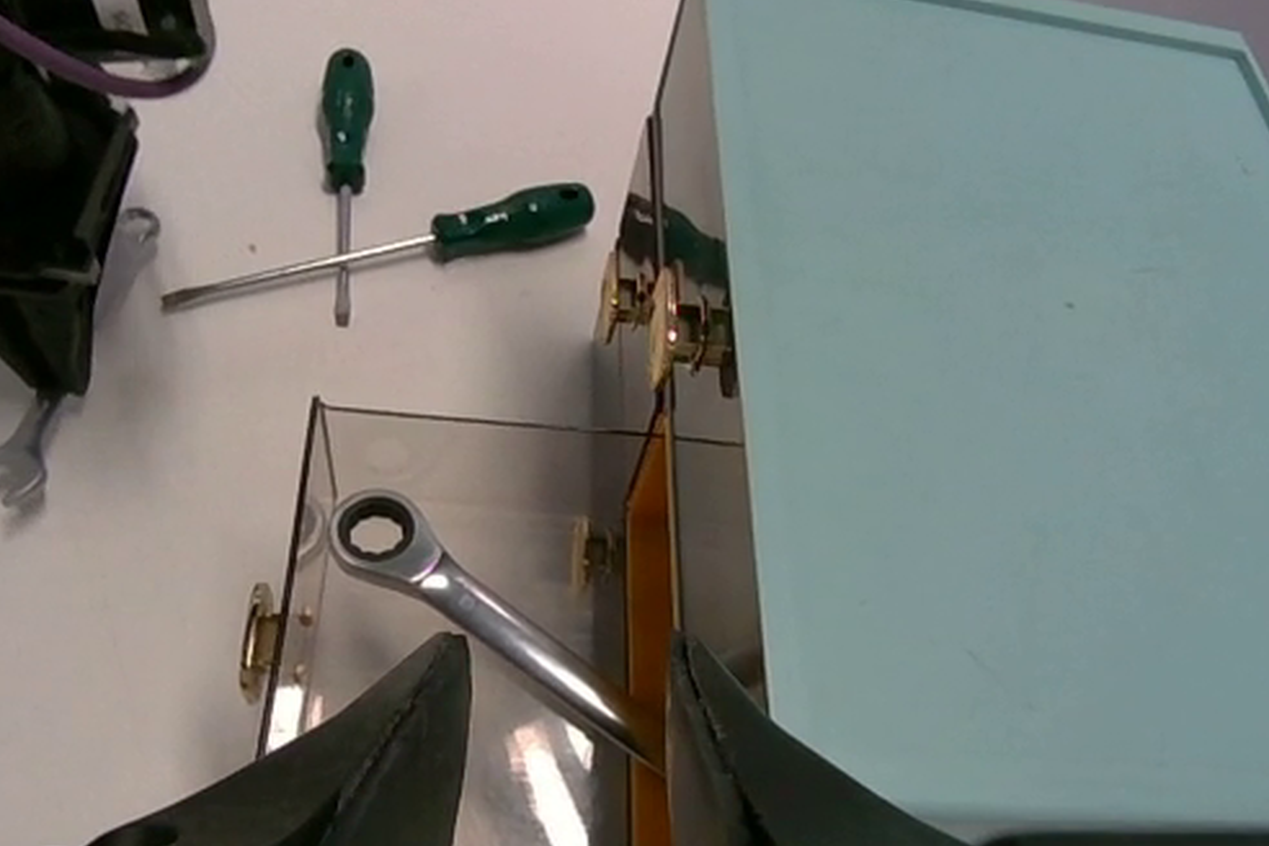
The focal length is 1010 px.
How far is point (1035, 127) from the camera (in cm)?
35.9
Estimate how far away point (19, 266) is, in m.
0.395
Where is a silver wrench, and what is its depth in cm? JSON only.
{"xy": [416, 568], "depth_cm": 37.7}
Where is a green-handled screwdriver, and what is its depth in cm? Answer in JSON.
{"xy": [537, 215], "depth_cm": 58.1}
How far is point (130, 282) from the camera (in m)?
0.534
